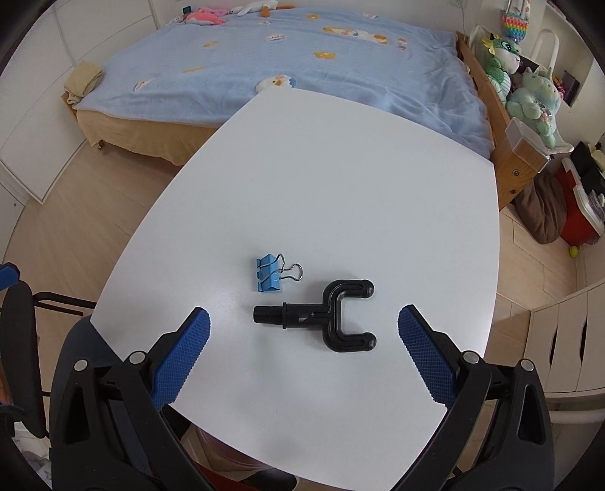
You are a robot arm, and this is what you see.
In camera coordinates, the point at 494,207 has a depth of 19.3 cm.
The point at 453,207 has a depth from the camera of 19.2 cm.
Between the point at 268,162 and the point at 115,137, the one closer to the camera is the point at 268,162.
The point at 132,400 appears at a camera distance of 4.4 cm.
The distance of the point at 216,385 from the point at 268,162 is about 20.2 cm.
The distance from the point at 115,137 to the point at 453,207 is 116.4 cm.
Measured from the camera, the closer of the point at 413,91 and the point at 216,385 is the point at 216,385.
